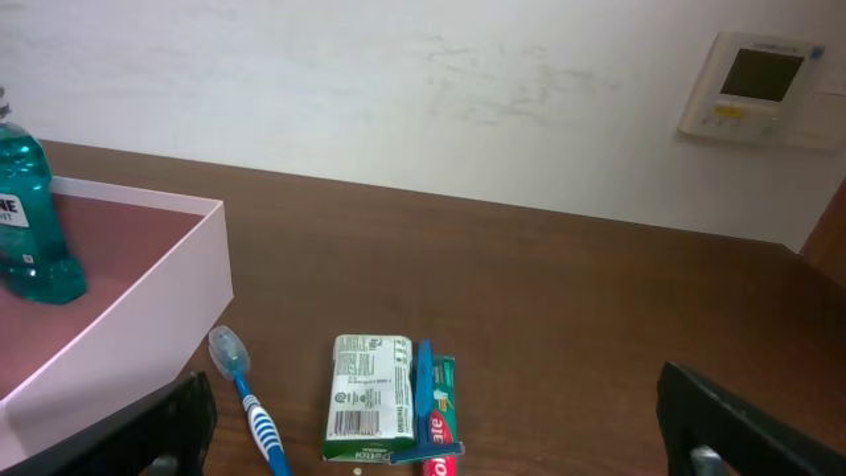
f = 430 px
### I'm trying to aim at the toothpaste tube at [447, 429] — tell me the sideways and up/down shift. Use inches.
The gripper is lined up with the toothpaste tube at [447, 429] once it moves 0.6 in to the right and 5.5 in down.

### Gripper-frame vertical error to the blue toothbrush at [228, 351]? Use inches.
The up/down move of the end effector in its own frame that lines it up with the blue toothbrush at [228, 351] is 4.7 in down.

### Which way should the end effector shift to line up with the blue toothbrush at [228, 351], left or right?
To line up with the blue toothbrush at [228, 351], the gripper must shift left.

